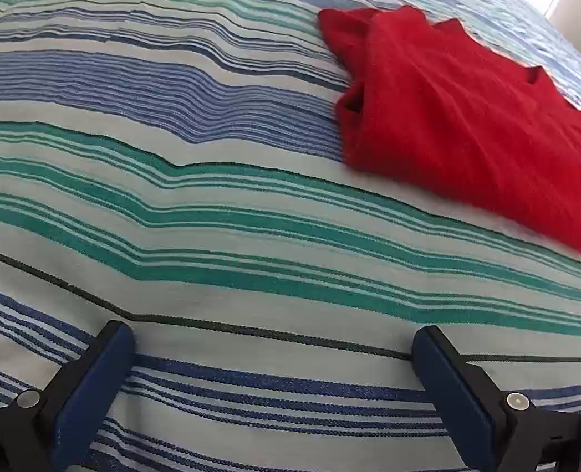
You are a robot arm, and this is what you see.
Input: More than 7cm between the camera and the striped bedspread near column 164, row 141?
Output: Yes
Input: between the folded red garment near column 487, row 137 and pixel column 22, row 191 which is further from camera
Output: folded red garment near column 487, row 137
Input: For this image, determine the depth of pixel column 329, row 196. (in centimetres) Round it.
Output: 12
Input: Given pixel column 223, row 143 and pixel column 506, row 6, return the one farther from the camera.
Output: pixel column 506, row 6
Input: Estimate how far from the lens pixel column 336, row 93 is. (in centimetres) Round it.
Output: 16
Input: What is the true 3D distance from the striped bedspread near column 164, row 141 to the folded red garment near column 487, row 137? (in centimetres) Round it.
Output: 16
